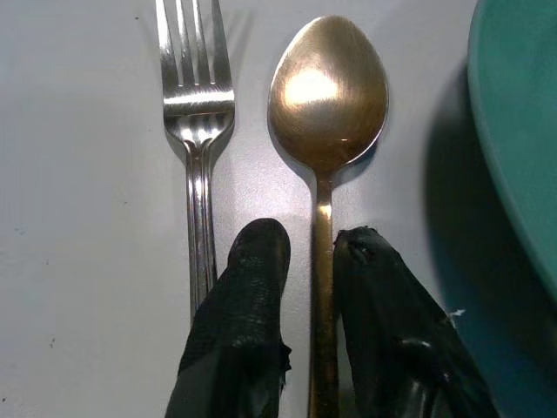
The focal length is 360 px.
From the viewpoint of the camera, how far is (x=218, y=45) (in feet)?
0.380

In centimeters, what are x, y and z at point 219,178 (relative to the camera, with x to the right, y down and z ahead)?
(-1.9, -1.0, 11.0)

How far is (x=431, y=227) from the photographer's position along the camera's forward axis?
4.09 inches

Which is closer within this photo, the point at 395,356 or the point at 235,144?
the point at 395,356

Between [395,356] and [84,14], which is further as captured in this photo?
[84,14]

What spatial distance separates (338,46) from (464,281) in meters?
0.078

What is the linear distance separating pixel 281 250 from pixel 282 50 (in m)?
0.074

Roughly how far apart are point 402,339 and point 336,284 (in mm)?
30

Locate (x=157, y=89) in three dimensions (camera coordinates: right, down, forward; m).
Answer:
(-0.042, -0.042, 0.120)

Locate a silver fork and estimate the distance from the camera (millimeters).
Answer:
(196, 97), 110 millimeters

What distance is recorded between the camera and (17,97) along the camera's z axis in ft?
0.393

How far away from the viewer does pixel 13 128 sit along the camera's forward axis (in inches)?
4.59

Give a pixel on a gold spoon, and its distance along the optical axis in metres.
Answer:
[326, 97], 0.105 metres

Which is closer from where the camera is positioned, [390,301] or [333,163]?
[390,301]

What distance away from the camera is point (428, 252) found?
102 mm

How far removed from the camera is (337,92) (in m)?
0.105

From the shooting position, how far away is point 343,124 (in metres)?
0.105

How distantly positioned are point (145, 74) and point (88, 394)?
0.328ft

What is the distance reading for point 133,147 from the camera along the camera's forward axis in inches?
4.50
